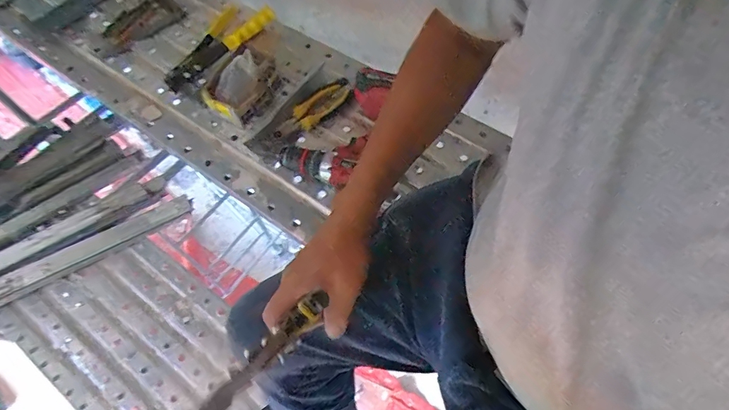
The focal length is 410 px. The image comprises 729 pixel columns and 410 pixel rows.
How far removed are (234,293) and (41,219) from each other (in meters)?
1.540

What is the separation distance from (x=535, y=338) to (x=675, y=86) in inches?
7.99

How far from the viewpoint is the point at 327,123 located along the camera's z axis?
73.8cm

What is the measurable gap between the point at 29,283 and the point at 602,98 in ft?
4.040

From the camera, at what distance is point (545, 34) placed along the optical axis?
1.149ft

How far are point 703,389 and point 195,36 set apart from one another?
37.00 inches

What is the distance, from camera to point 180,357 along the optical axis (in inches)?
36.43

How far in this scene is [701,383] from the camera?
207 millimetres

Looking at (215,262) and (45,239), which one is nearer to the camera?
(45,239)

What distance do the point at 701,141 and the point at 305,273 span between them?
322mm

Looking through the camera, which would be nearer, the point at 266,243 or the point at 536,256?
the point at 536,256

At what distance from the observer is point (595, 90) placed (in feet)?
0.733

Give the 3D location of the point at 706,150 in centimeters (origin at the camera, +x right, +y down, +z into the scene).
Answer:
(14.6, -2.3, 17.5)

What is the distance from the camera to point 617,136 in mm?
208

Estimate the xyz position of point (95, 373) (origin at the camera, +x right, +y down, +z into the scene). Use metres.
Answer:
(-0.615, 0.384, 0.932)

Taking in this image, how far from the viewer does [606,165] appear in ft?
0.721

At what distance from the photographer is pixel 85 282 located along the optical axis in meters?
1.004

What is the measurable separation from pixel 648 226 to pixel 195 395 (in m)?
0.950

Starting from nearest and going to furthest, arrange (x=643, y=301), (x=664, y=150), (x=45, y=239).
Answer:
1. (x=664, y=150)
2. (x=643, y=301)
3. (x=45, y=239)

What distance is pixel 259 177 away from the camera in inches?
26.97

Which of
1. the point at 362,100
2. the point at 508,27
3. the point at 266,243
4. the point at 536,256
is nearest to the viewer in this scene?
the point at 536,256

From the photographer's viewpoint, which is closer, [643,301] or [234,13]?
[643,301]

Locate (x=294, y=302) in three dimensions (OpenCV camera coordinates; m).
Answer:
(-0.069, 0.096, 0.402)
